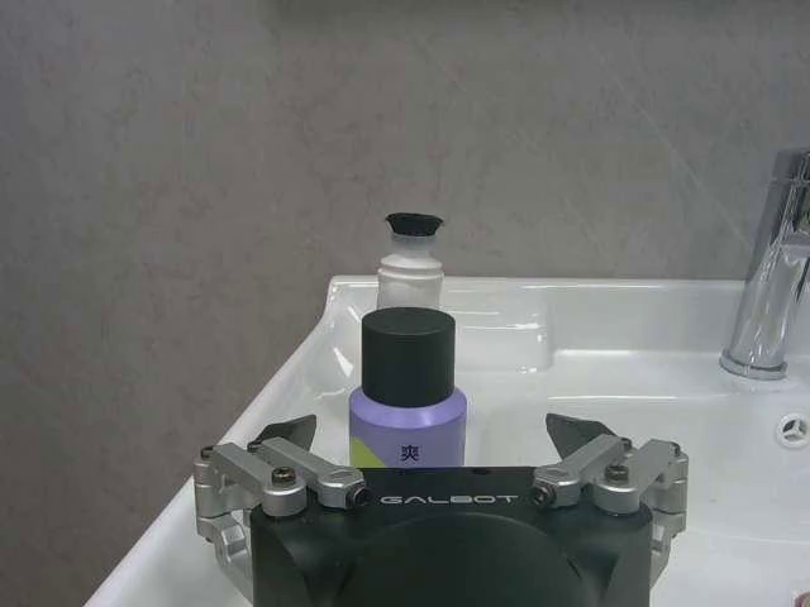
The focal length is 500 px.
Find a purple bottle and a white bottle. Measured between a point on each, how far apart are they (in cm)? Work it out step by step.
Purple bottle: at (409, 410), depth ≈ 16.9 cm
White bottle: at (409, 275), depth ≈ 28.1 cm
Difference in the image plane ≈ 5.4 cm
Depth difference = 28.1 - 16.9 = 11.2 cm
Straight-line distance = sqrt(difference in the image plane^2 + depth difference^2) = sqrt(5.4^2 + 11.2^2) = 12.4 cm
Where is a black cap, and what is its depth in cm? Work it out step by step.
Pixel: (409, 342)
Opposite edges: (362, 357), (453, 357)
Apparent size = 453 - 362 = 91 px
Real size ≈ 3.2 cm
Distance from the camera = focal length * real size / apparent size = 500 * 3.2 / 91 = 17.6 cm
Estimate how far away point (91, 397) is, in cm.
57.8
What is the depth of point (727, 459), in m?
0.395
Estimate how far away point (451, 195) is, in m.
0.487
